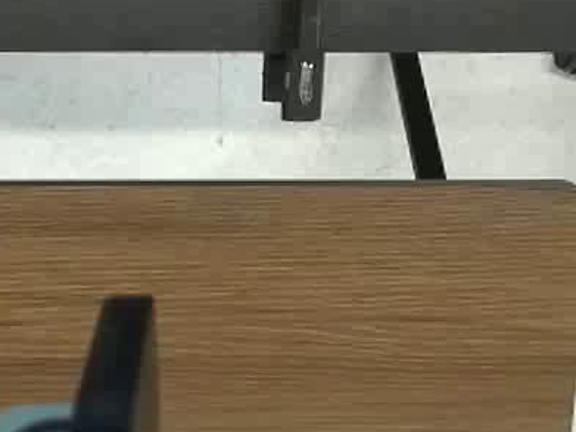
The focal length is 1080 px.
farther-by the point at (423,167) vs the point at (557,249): 41.7 cm
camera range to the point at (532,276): 64.2 cm
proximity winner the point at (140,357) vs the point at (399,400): the point at (140,357)
